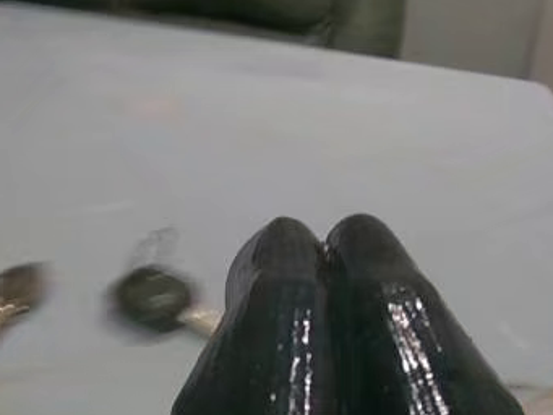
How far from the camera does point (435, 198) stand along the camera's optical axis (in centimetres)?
42.8

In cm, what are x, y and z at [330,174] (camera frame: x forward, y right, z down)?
(44.6, 3.6, -2.3)

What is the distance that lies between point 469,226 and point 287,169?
0.408ft

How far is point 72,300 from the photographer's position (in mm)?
275

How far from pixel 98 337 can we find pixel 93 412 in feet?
0.139

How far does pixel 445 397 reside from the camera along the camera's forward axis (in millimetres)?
63

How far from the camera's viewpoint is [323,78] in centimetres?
73.9

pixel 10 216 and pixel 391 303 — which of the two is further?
pixel 10 216

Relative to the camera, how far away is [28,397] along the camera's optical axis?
0.725 ft

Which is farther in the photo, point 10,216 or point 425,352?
point 10,216

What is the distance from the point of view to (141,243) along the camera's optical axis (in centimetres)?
32.4

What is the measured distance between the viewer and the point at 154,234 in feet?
1.096

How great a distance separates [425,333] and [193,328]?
0.207m

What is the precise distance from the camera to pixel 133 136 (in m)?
0.468

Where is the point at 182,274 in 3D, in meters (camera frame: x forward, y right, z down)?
(0.303, -0.043, 0.031)

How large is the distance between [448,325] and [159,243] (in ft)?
0.875

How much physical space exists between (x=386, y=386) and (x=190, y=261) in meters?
0.255

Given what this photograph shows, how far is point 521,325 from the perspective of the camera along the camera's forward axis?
0.979ft

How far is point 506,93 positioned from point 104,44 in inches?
18.59

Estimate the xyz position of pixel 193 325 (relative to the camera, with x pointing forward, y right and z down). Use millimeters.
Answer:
(267, -34, 47)
